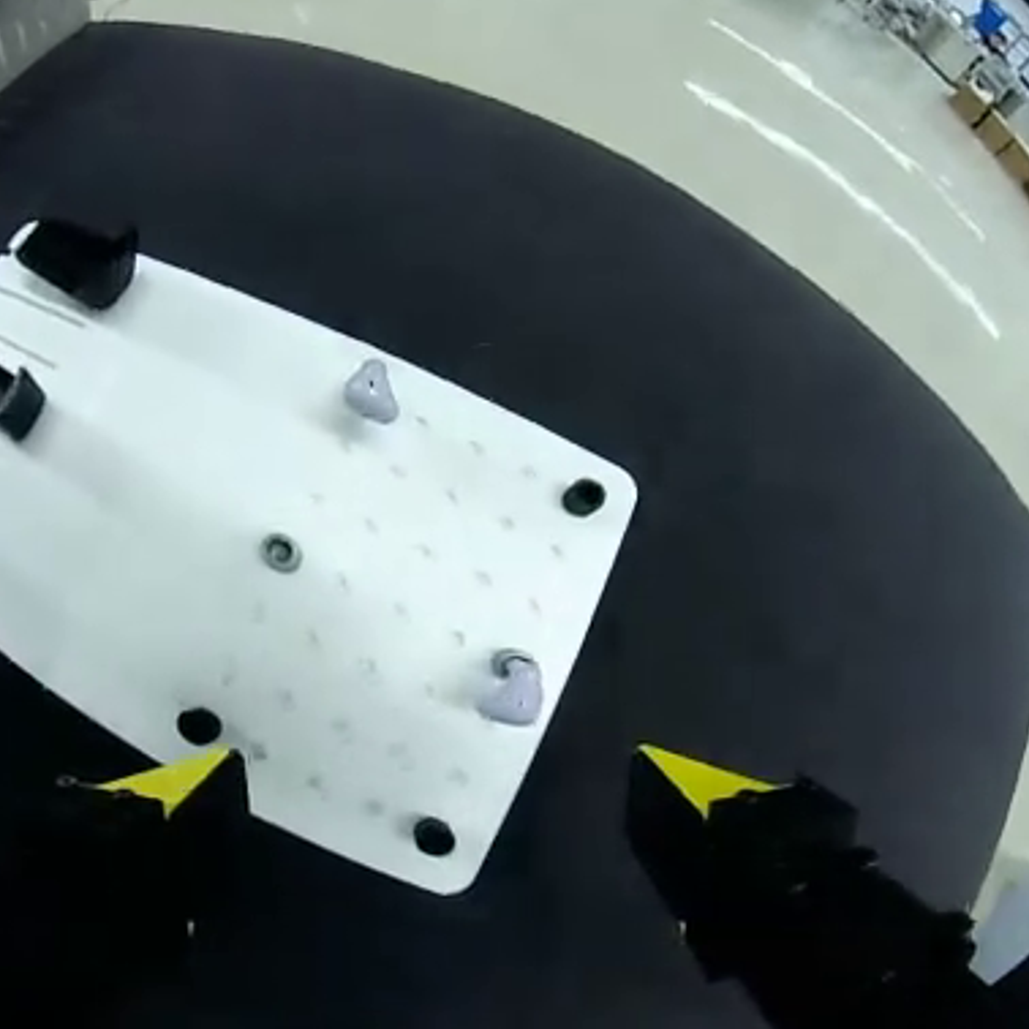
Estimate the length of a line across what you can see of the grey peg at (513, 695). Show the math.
Actual span ≈ 2.0 cm
Endpoints: (504, 722), (527, 655)
Span in pixels = √((527 - 504)² + (722 - 655)²) = 71 px
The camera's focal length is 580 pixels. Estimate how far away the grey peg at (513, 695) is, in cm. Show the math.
Depth = focal length · actual span / span in pixels = 580 · 2.0 / 71 = 16.3 cm
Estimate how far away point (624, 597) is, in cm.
20.0
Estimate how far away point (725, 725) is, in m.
0.199
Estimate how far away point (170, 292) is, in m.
0.186
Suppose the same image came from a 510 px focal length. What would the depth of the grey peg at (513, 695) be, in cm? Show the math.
Depth = focal length · actual span / span in pixels = 510 · 2.0 / 71 = 14.4 cm
